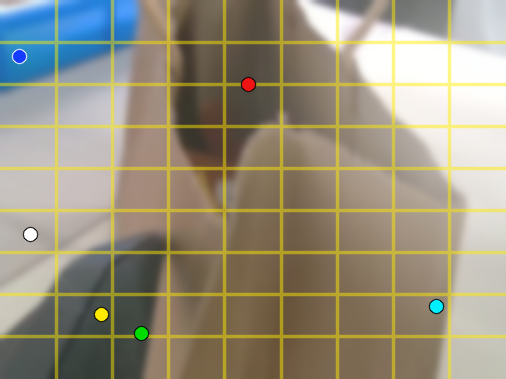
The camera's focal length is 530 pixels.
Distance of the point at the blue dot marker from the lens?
439 mm.
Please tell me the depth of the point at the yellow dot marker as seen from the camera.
73 mm.
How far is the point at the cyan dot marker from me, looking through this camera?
108 mm.
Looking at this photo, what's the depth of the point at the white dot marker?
307 mm.
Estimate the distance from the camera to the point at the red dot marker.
207 mm.
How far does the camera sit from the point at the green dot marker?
88 mm.
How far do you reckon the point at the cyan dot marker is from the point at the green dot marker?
61 mm.
